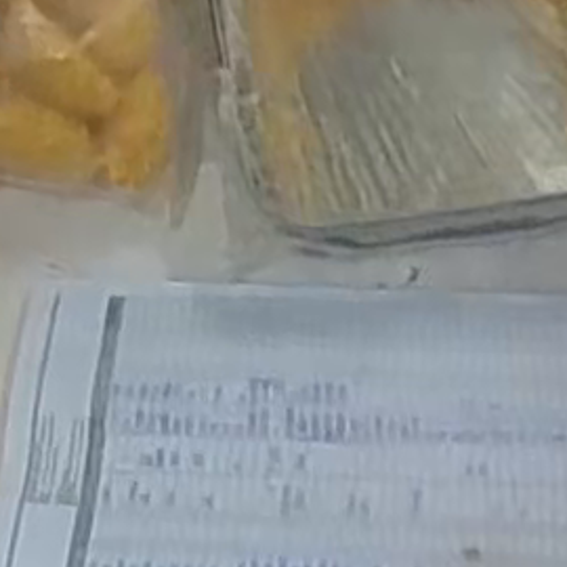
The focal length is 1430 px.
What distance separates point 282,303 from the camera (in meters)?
0.616

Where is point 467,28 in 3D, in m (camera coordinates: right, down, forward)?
(0.087, -0.120, 0.688)

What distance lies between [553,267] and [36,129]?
23.2 cm

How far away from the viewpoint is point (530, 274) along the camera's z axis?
0.618m

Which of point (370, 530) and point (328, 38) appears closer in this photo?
point (370, 530)

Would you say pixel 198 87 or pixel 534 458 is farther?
pixel 198 87

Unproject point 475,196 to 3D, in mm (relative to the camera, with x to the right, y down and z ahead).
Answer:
(80, -36, 606)

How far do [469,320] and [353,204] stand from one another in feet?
0.229

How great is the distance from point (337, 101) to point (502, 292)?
0.110 metres

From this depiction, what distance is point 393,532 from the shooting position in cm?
54.9

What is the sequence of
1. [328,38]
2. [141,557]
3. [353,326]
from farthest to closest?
1. [328,38]
2. [353,326]
3. [141,557]

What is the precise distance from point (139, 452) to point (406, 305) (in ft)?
0.432

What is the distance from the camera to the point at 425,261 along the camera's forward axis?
62.0cm

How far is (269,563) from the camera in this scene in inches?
21.38

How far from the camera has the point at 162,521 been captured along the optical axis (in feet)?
1.821

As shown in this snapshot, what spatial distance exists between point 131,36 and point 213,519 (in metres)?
0.220

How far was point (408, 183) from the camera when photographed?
605mm

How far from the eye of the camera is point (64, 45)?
62.6cm

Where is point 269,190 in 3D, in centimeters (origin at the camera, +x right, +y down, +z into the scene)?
(-0.6, -3.9, 60.9)

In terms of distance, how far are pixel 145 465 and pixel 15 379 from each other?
7.1 cm

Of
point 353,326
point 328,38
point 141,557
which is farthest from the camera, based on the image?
point 328,38

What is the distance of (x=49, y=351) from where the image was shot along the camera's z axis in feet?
1.985

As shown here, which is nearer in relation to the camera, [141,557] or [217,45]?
[141,557]
